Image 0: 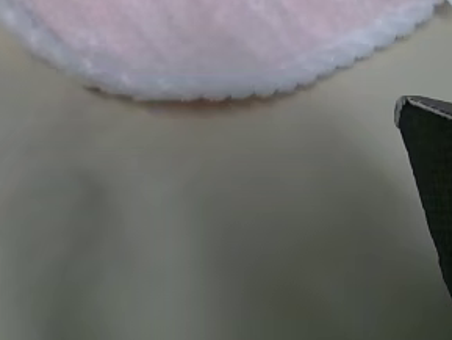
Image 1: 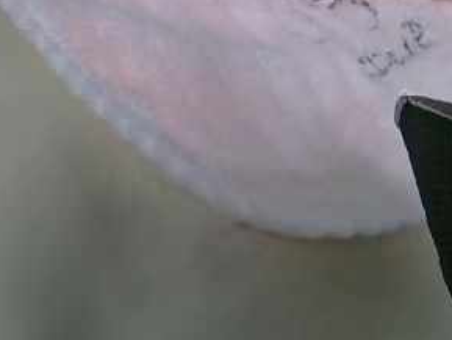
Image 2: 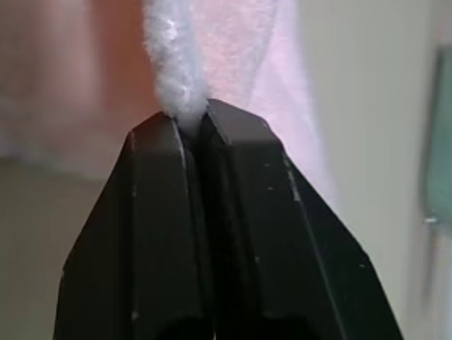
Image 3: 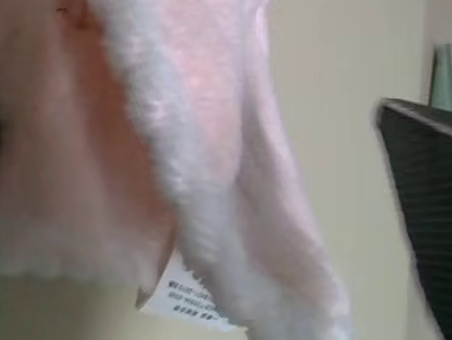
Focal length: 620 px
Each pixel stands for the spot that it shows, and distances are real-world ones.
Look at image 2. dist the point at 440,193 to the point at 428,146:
4.2 cm
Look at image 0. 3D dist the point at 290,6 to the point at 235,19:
2.1 cm
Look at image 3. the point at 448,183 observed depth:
8.6 cm
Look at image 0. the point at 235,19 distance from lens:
18.9 cm
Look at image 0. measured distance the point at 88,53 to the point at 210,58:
3.6 cm
